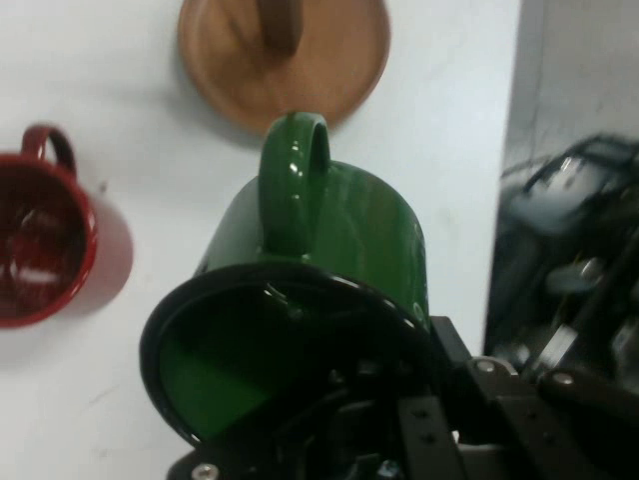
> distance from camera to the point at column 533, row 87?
1150 mm
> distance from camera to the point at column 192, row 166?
448 mm
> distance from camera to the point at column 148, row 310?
429 mm
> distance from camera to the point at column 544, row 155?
1133 mm
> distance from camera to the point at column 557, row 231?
900 mm
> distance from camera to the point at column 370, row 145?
450 mm
